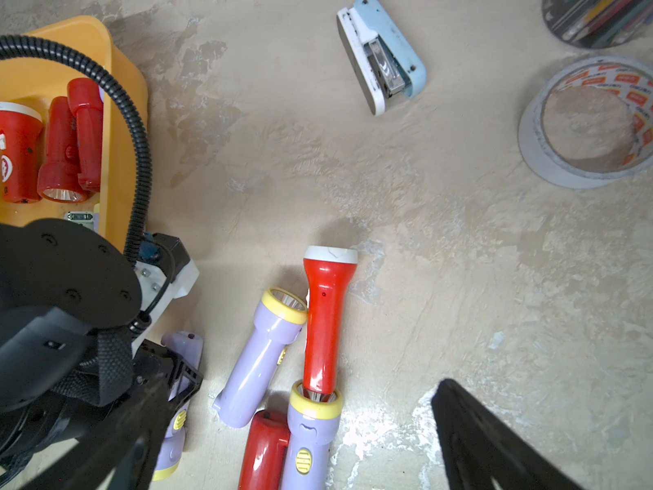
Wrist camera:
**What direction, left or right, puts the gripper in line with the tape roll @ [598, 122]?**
Right.

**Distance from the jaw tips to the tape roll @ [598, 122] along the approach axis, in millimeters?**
187 mm.

